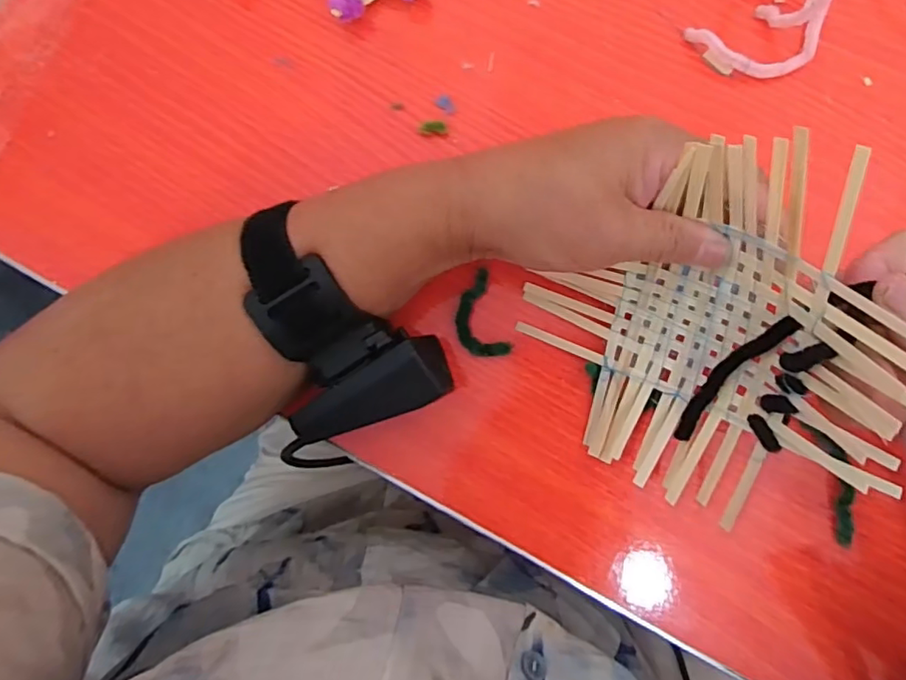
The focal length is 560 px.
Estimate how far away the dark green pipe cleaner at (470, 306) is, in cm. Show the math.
Endpoints: (477, 268), (504, 356)
Actual size ≈ 4.7 cm
Size in the image = √((504 - 477)² + (356 - 268)²) = 92 px
Depth = focal length × actual size / size in the image = 560 × 4.7 / 92 = 28.6 cm
